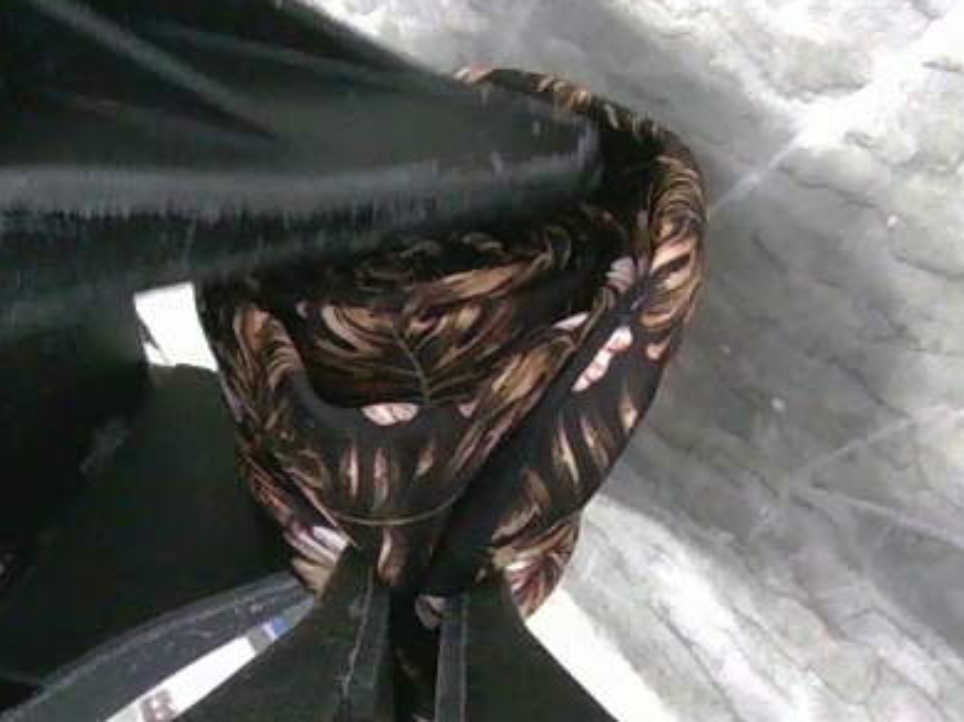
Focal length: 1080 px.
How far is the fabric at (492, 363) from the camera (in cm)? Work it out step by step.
Real size ~ 6.4 cm
Edges: (286, 533), (703, 191)
Apparent size = sqrt((703 - 286)**2 + (533 - 191)**2) = 539 px
Distance from the camera = focal length * real size / apparent size = 1080 * 6.4 / 539 = 12.8 cm
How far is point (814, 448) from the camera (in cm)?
13.8
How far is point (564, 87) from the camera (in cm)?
14.2
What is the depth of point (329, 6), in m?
0.197
